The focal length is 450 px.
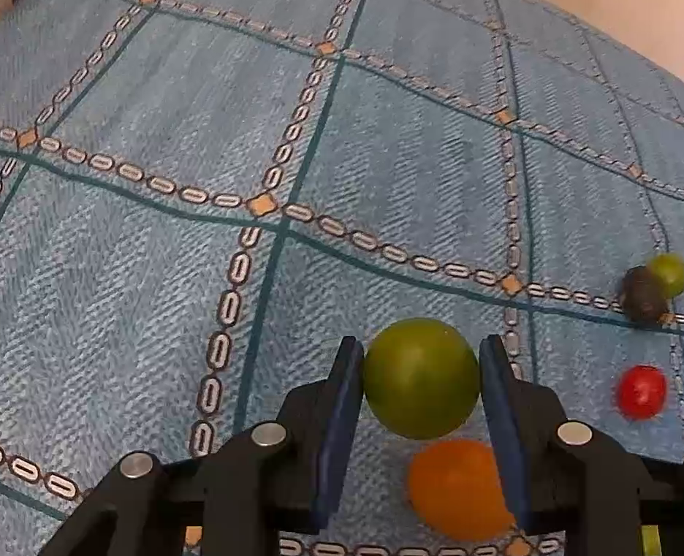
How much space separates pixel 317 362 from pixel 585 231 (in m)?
0.19

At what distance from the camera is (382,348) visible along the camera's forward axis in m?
0.12

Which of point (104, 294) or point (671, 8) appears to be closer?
point (104, 294)

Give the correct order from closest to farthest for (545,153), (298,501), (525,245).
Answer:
(298,501)
(525,245)
(545,153)

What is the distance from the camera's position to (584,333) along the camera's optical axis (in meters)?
0.21

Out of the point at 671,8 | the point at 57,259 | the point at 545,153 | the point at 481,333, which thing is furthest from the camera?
the point at 671,8

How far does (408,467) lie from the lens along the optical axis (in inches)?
6.33

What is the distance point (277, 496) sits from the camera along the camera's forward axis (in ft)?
0.25

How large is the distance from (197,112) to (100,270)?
0.302ft

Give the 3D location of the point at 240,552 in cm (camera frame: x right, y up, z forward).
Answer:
(-1.7, -4.2, 5.8)

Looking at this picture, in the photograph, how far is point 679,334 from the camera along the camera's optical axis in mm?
229

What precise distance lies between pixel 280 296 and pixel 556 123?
0.804ft

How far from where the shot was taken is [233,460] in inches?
3.12

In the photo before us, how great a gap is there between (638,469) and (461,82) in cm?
27.5

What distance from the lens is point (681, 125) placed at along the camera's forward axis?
0.36 metres

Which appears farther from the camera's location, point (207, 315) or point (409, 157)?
point (409, 157)

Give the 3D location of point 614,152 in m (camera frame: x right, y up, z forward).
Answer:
(0.213, 0.097, 0.296)

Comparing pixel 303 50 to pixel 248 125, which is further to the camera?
pixel 303 50

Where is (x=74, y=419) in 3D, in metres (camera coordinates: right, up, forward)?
(-0.097, -0.051, 0.133)

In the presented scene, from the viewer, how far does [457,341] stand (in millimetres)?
117

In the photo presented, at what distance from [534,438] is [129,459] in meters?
0.08

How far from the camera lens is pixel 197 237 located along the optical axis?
176 mm

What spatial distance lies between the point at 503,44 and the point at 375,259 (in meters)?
0.25
